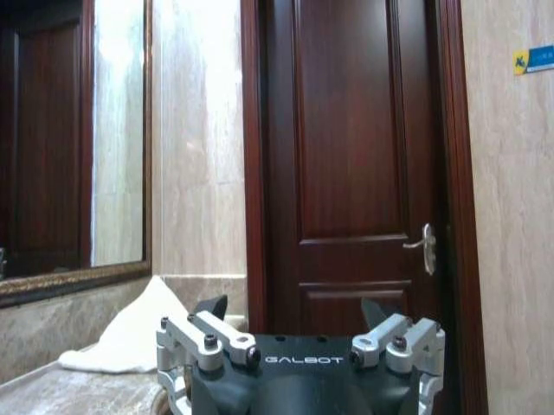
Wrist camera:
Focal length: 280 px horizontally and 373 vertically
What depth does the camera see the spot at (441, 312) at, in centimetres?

Roughly 102.0 cm from the viewpoint.

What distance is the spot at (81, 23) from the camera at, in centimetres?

Looks like 127.8 cm.

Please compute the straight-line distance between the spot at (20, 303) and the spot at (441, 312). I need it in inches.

They're about 48.8 in apart.

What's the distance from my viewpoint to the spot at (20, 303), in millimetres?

619 mm, roughly.

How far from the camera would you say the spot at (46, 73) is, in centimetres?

142.2 cm or so.

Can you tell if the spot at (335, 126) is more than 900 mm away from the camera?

Yes

